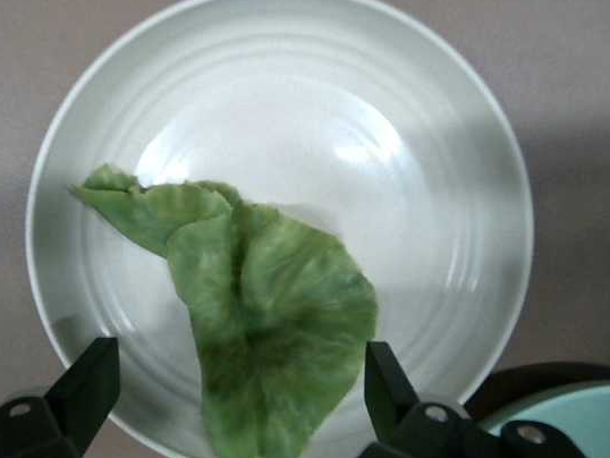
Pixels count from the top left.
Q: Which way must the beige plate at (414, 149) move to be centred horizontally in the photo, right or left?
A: Left
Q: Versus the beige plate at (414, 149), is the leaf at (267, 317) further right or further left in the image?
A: Left
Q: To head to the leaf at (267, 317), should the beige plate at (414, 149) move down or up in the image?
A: Down
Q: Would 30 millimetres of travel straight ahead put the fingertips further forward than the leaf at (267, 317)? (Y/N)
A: Y
